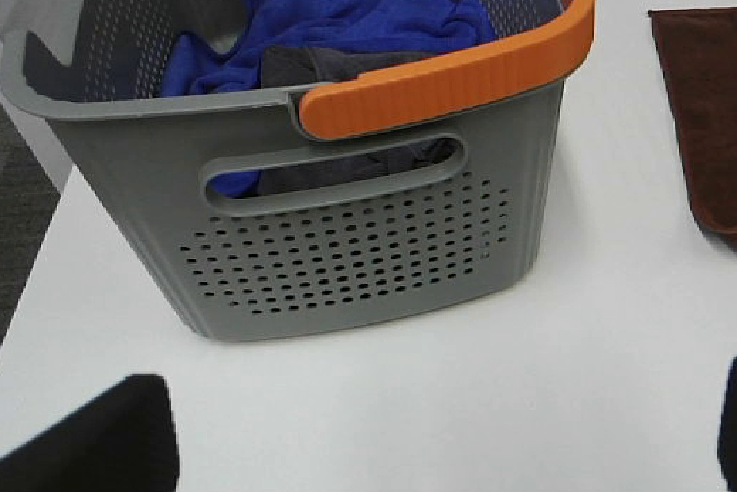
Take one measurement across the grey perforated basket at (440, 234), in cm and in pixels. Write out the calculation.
True size ≈ 28.9 cm
Opposite edges: (59, 26), (513, 281)
Size in pixels = √((513 − 59)² + (281 − 26)²) = 521 px
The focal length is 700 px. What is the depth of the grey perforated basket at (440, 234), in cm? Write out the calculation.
Depth = focal length × true size / size in pixels = 700 × 28.9 / 521 = 38.8 cm
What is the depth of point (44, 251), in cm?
48.4
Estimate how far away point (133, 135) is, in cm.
28.5
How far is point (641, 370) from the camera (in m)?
0.401
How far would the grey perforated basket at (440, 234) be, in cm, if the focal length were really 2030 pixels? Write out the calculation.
Depth = focal length × true size / size in pixels = 2030 × 28.9 / 521 = 112.6 cm
